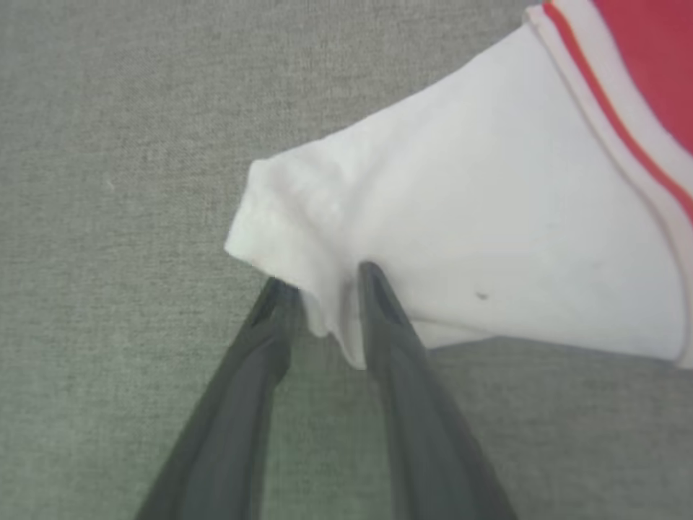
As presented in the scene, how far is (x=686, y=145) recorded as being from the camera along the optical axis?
93 millimetres

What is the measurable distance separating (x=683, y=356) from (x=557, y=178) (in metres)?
0.058

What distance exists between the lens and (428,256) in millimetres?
100

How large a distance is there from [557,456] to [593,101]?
0.335 feet

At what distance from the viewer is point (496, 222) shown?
0.326ft

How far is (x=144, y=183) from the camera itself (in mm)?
121

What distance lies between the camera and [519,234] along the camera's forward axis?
9.8 centimetres

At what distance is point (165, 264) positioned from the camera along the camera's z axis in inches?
4.50

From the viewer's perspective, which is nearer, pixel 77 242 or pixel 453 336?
pixel 453 336

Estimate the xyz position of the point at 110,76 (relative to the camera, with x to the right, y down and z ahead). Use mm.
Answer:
(-95, -74, 135)

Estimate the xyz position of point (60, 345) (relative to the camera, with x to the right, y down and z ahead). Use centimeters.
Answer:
(-9.6, 2.9, 11.4)

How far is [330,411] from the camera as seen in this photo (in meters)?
0.100

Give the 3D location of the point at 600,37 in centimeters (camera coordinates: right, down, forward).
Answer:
(8.1, -7.1, 10.6)

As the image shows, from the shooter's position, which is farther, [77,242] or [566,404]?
[77,242]

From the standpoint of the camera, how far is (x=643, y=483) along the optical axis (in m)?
0.090

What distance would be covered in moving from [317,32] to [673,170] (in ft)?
0.398

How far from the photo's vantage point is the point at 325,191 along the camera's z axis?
104 mm

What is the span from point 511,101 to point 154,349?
0.135 meters

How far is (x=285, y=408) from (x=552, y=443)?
2.87 inches

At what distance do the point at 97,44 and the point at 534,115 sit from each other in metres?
0.174
